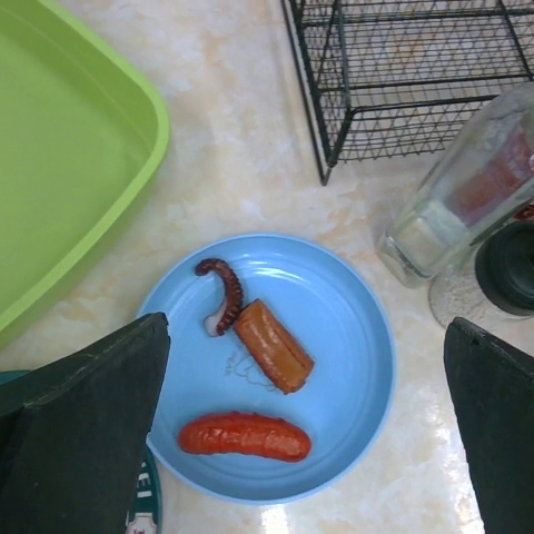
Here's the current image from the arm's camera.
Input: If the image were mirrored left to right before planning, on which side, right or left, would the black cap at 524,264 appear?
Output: left
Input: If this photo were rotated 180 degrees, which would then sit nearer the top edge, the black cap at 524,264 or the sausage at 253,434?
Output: the sausage
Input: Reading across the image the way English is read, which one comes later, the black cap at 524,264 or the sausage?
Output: the black cap
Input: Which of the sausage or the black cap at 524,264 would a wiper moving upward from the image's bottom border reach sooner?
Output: the sausage
